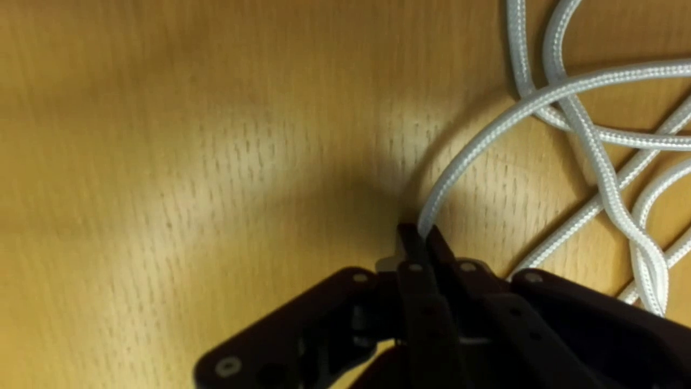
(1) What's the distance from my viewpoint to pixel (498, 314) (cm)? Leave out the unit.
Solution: 9.7
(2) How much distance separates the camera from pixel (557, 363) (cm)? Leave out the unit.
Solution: 7.8
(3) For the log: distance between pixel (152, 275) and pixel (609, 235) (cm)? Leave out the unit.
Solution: 20.3
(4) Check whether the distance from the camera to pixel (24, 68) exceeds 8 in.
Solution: No.
